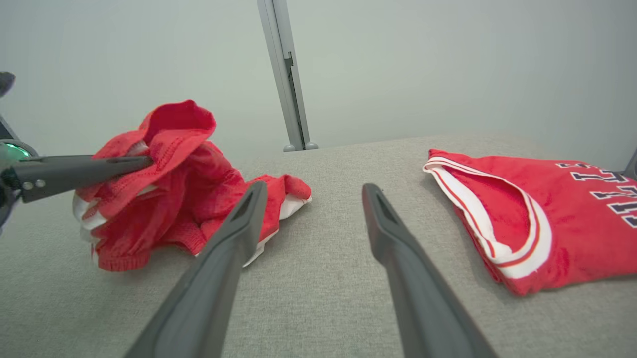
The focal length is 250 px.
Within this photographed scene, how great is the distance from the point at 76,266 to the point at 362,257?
320 mm

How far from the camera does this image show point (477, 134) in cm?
41.7

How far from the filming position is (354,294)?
0.647 ft

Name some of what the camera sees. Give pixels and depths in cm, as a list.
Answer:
- folded jersey [538, 219]: 20.7 cm

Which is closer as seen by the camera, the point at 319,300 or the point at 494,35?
the point at 319,300

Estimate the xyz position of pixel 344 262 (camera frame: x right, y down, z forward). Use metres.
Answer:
(0.025, 0.079, 0.222)

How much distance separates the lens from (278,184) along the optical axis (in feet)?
0.765

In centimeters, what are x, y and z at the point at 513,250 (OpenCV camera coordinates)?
(15.2, 5.8, 18.5)

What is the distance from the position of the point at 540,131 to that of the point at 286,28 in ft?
2.419

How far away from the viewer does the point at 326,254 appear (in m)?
0.232

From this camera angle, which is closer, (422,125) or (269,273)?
(269,273)

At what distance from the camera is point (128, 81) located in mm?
681

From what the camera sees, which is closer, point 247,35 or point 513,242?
point 513,242

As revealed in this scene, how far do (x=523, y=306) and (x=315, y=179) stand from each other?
24.8 centimetres

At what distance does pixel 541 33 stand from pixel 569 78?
0.150 m

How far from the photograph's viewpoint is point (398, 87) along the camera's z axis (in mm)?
635

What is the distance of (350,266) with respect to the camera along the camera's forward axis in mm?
218

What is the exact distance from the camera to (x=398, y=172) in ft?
1.091
